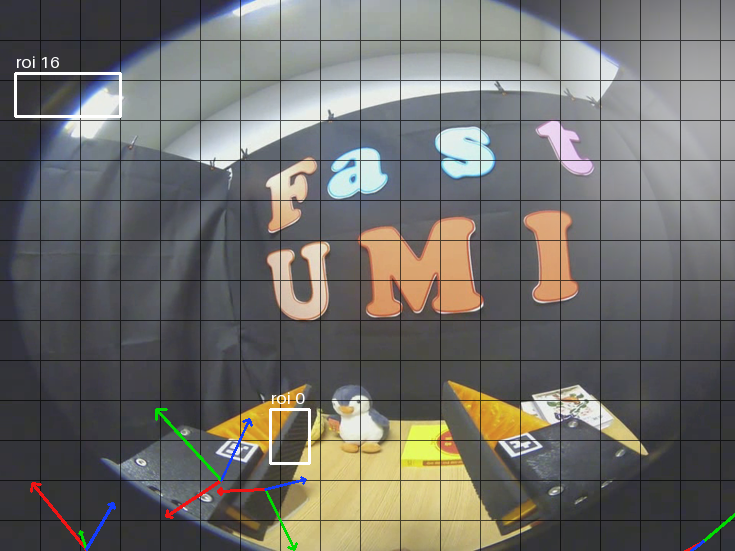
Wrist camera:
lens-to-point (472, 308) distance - 656 millimeters
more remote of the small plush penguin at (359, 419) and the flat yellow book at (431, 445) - The small plush penguin
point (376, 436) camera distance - 488 millimeters
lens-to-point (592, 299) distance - 507 millimeters
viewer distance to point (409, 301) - 733 millimeters
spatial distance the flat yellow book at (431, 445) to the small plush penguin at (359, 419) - 187 millimeters
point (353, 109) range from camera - 899 millimeters
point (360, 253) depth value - 811 millimeters
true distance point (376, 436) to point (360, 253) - 618 millimeters
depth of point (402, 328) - 741 millimeters
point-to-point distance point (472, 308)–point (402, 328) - 223 millimeters
